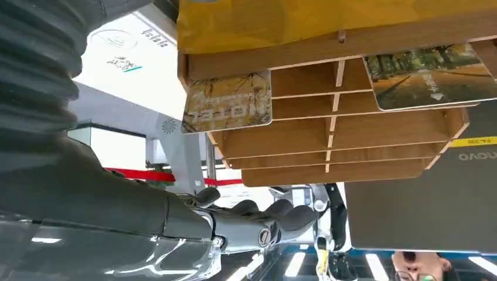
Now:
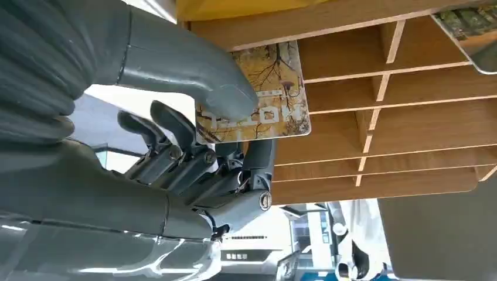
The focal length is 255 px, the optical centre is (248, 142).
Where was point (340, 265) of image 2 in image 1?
[319, 238]
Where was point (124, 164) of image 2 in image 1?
[110, 141]
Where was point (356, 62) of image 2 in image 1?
[312, 83]
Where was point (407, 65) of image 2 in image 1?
[351, 88]
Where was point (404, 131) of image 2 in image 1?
[355, 131]
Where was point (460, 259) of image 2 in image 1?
[400, 231]
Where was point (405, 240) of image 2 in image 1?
[361, 217]
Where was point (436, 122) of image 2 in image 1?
[381, 125]
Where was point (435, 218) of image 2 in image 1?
[386, 198]
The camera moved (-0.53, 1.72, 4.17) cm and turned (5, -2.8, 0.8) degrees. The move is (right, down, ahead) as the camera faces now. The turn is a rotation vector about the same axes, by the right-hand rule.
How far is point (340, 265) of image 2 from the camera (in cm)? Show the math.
In image 1: (319, 238)
Lens distortion: small
With the camera's turn undone = (319, 238) rotated by (-5, 2.8, -0.8) degrees = (337, 265)
Disparity in x = 337 - 340 = -3 px, too small to triangulate
Estimated depth ≈ 169.6 cm
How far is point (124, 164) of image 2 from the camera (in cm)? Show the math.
In image 1: (110, 141)
Lens distortion: small
With the camera's turn undone = (110, 141) rotated by (-5, 2.8, -0.8) degrees = (125, 165)
Disparity in x = 125 - 124 = 1 px, too small to triangulate
Estimated depth ≈ 343.9 cm
